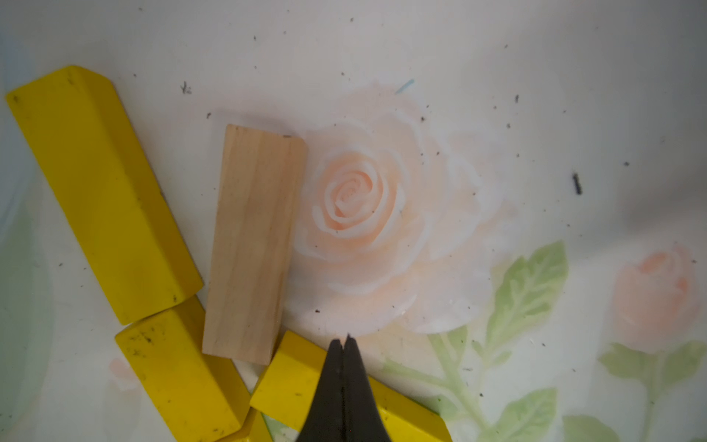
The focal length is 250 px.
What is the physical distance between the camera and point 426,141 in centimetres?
10.6

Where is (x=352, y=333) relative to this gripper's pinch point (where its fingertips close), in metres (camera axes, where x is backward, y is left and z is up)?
(-0.025, -0.003, -0.004)

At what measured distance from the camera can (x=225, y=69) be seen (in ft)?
0.338

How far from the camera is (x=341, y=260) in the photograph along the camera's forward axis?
115 millimetres

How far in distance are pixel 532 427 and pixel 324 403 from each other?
5.15 inches

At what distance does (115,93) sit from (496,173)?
16.3 centimetres

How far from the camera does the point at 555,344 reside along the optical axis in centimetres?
11.9

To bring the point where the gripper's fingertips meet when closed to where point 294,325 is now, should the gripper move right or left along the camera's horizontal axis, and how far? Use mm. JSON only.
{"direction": "left", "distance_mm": 25}

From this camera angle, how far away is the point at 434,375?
123 mm

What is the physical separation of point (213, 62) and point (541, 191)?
149 mm

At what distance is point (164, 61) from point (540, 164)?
164mm

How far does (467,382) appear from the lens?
123 mm

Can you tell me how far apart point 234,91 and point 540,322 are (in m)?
0.170

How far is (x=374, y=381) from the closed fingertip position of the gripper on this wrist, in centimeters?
3.9

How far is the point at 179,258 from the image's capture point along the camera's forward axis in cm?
10.7

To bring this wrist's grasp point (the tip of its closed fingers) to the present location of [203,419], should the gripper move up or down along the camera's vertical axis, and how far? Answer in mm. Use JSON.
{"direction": "down", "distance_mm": 36}

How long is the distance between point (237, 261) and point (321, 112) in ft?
0.225

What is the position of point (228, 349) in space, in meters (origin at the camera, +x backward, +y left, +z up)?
(-0.109, 0.052, -0.056)

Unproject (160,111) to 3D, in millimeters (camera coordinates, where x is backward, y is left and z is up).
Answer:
(-106, 79, 41)

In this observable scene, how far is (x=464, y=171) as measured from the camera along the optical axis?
108 mm

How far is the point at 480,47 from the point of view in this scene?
0.100m

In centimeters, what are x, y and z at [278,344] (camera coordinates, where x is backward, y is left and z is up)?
(-11.9, 3.2, -5.9)
